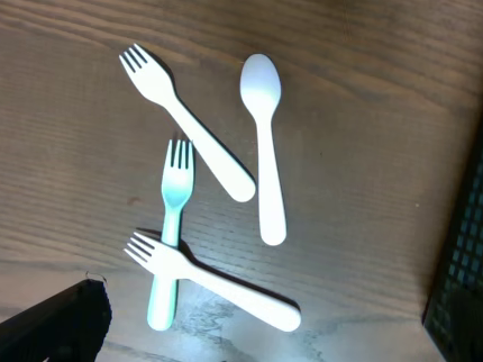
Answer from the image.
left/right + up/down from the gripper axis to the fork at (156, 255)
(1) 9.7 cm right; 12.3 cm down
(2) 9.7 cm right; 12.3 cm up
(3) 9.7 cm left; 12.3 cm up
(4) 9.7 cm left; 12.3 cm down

4

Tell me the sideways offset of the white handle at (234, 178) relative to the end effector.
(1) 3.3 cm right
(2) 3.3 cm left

2

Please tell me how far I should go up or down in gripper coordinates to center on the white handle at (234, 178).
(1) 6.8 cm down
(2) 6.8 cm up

1

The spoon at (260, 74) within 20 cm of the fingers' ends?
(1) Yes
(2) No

2

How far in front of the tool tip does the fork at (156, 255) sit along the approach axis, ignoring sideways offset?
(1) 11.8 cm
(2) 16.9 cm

2

